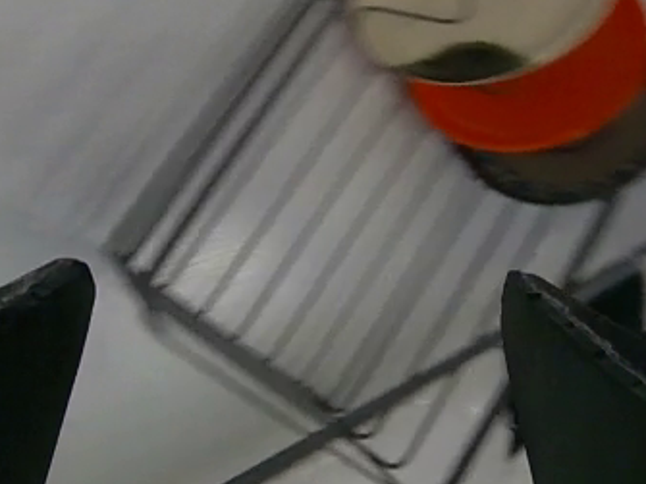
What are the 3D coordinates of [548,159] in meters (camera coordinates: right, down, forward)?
(0.139, -0.051, 0.464)

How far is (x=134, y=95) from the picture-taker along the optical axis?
1.317 ft

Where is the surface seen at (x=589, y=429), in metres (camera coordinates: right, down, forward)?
(0.035, 0.025, 0.102)

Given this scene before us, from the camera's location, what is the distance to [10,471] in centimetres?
11.6

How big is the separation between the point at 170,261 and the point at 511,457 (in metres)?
0.40

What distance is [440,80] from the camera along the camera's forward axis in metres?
0.45

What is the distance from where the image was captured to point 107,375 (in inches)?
16.80

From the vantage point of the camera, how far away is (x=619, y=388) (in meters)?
0.09

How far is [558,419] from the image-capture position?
0.375 feet

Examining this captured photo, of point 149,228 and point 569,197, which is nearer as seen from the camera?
point 149,228

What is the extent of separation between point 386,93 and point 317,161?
0.235 feet

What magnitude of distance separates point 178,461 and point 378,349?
0.17m

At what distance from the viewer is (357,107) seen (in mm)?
497

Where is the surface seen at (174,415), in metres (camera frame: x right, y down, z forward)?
(-0.089, 0.103, 0.459)

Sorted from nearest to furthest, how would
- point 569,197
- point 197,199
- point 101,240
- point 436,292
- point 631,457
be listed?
point 631,457 < point 101,240 < point 197,199 < point 569,197 < point 436,292

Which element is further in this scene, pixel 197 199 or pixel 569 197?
pixel 569 197

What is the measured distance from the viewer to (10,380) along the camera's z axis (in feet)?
0.38

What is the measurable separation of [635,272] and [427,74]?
1.303 ft

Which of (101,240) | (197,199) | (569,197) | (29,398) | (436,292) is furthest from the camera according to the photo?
(436,292)

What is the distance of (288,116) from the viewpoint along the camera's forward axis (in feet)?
1.52

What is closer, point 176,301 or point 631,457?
point 631,457

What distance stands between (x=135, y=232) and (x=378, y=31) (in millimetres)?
204

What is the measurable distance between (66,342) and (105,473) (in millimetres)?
331
